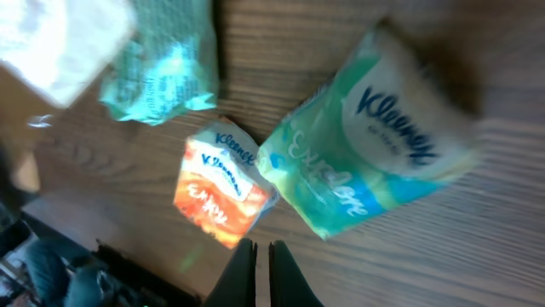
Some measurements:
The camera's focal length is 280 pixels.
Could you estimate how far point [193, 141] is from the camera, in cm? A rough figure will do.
14 cm.
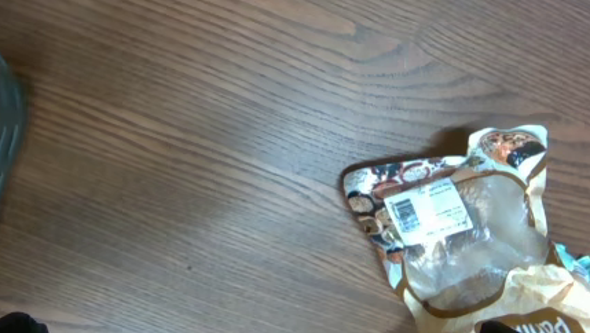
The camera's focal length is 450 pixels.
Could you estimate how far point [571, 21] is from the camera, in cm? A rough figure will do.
38 cm.
